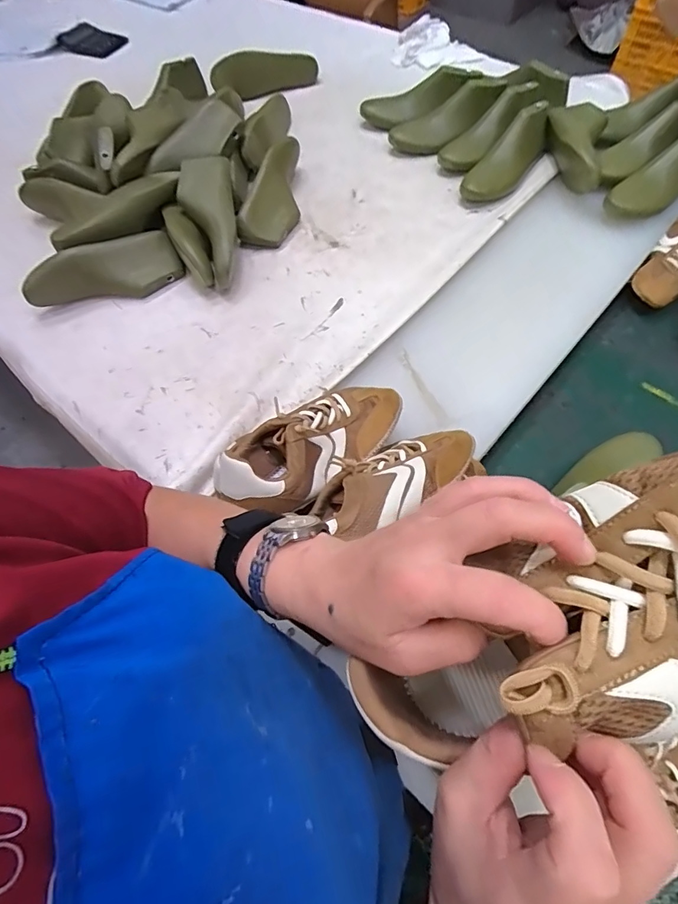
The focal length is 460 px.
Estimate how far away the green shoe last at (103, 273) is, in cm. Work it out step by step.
Opposite edges: (22, 291), (179, 258)
Real span ~ 28.8 cm
Span in pixels = sqrt((179 - 22)**2 + (291 - 258)**2) = 160 px
Depth = focal length * real span / span in pixels = 460 * 28.8 / 160 = 82.8 cm
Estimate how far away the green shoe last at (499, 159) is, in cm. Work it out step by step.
Opposite edges: (548, 103), (464, 200)
Real span ~ 25.2 cm
Span in pixels = sqrt((548 - 464)**2 + (200 - 103)**2) = 128 px
Depth = focal length * real span / span in pixels = 460 * 25.2 / 128 = 90.6 cm
